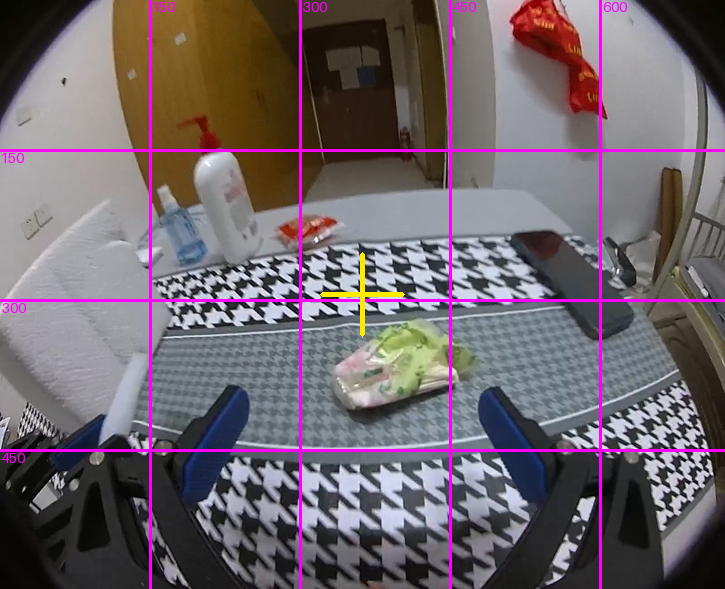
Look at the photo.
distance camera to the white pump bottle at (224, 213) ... 28.3 cm
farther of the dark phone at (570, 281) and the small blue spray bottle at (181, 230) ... The small blue spray bottle
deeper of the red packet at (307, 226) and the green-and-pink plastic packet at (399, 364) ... The red packet
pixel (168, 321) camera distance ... 26.7 cm
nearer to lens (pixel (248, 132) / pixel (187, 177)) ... Pixel (187, 177)
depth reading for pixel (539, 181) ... 103.4 cm
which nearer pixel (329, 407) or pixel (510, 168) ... Pixel (329, 407)
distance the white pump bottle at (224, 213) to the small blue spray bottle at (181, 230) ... 11.2 cm
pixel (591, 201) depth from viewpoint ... 104.4 cm
